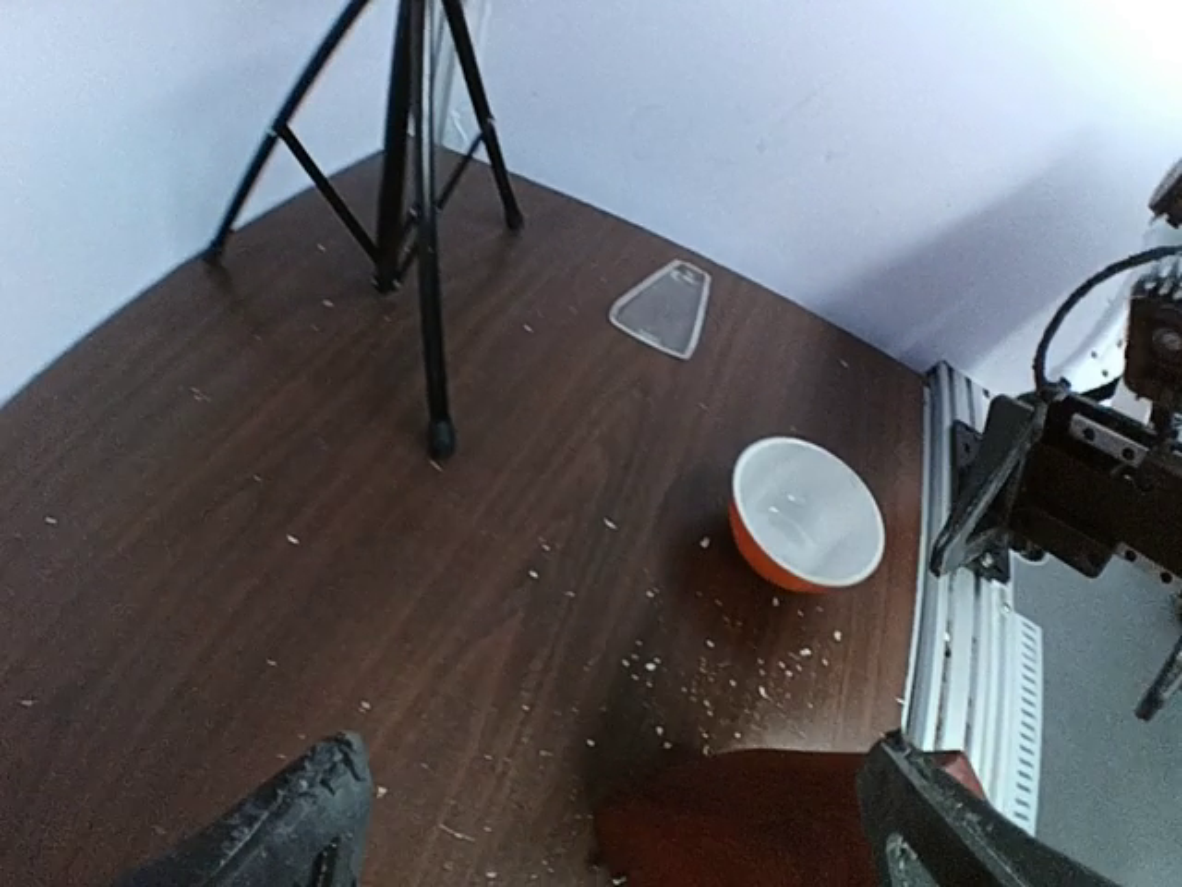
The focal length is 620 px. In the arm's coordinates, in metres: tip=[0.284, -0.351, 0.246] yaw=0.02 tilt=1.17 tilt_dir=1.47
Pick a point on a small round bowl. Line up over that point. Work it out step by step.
Small round bowl: pixel (806, 518)
Where the gripper would land: (499, 863)
Error right in the image ≈ 0.199 m
Error up in the image ≈ 0.237 m
Image right, in the arm's axes = (cos(yaw), sin(yaw)) = (cos(0.02), sin(0.02)) = (1.000, 0.020)
Image up, in the arm's axes = (-sin(yaw), cos(yaw)) = (-0.020, 1.000)
Move = error right · image right + error up · image up = 0.199 · (1.000, 0.020) + 0.237 · (-0.020, 1.000) = (0.194, 0.241) m
Target = tip + move = (0.284, -0.351) + (0.194, 0.241) = (0.478, -0.110) m
Length of the move = √(0.194² + 0.241²) = 0.309 m
Lined up before the move (within 0.02 m)? 0.309 ≥ 0.02, so no
